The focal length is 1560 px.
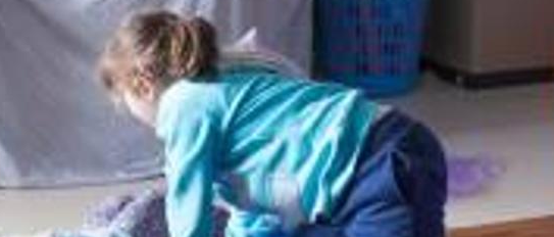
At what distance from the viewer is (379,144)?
2129mm

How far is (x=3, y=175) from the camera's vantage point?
12.2 ft

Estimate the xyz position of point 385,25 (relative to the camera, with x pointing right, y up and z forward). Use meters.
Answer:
(0.32, 0.28, 4.68)

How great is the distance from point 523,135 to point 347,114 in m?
2.25

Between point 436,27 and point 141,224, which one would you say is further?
point 436,27

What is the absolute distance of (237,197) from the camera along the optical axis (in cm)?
226

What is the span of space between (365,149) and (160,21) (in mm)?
370

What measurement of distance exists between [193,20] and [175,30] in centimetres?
6

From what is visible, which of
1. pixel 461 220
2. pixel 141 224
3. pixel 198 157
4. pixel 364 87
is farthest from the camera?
pixel 364 87

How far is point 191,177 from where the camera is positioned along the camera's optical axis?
2.17 metres

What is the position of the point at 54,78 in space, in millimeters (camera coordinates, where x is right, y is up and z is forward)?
(-540, 98, 3767)

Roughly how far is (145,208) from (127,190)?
29.3 inches

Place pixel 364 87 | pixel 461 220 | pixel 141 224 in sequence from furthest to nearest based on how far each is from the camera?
pixel 364 87
pixel 461 220
pixel 141 224

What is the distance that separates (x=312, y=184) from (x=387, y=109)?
0.51ft

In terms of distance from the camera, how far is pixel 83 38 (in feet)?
12.3

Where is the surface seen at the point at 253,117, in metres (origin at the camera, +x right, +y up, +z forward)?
(-0.03, 0.00, 2.19)

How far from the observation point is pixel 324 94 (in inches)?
86.9

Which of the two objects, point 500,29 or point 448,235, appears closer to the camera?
point 448,235

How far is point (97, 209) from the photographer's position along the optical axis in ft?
11.0

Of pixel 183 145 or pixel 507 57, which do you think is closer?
pixel 183 145

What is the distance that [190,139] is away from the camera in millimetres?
2161

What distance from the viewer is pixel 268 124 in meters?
2.18

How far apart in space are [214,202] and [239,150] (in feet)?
1.16
